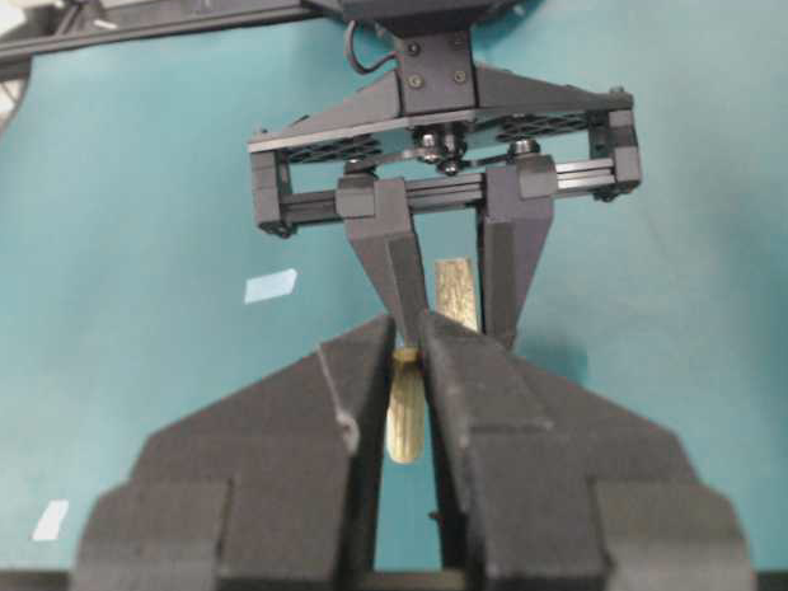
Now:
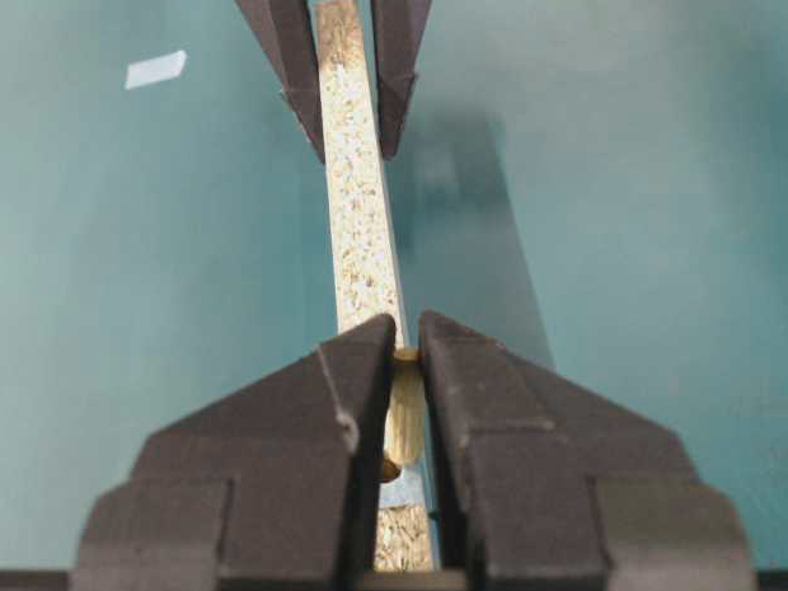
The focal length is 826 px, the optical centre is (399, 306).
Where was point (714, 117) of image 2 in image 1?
[783, 375]
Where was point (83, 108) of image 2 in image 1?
[205, 320]
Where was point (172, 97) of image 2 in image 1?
[284, 315]
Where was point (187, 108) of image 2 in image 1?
[298, 328]
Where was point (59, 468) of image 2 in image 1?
out of view
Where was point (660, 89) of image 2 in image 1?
[731, 341]
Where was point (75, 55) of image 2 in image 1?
[199, 266]
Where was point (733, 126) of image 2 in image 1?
out of view
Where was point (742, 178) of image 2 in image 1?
out of view
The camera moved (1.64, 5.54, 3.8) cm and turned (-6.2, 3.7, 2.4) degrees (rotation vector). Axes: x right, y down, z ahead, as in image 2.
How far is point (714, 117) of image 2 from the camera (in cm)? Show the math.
In image 1: (783, 375)
Lens distortion: small
Corrected for the turn = (783, 375) rotated by (6.2, -3.7, -2.4) degrees = (720, 270)
Shift in y = 270 − 117 = 153 px
Pixels from centre = 270 − 306 = -36 px
Depth = (focal length × move down − pixels from centre × move ahead) ÷ shift = (826 × 5.54 − (-36) × 3.8) ÷ 153 = (4576.04 − (-136.8)) ÷ 153 = 4712.84 ÷ 153 = 30.8 cm
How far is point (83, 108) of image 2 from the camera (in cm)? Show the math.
In image 1: (205, 320)
Lens distortion: small
Corrected for the turn = (205, 320) rotated by (6.2, -3.7, -2.4) degrees = (146, 239)
Shift in y = 239 − 108 = 131 px
Pixels from centre = 239 − 306 = -67 px
Depth = (focal length × move down − pixels from centre × move ahead) ÷ shift = (826 × 5.54 − (-67) × 3.8) ÷ 131 = (4576.04 − (-254.6)) ÷ 131 = 4830.64 ÷ 131 = 36.9 cm
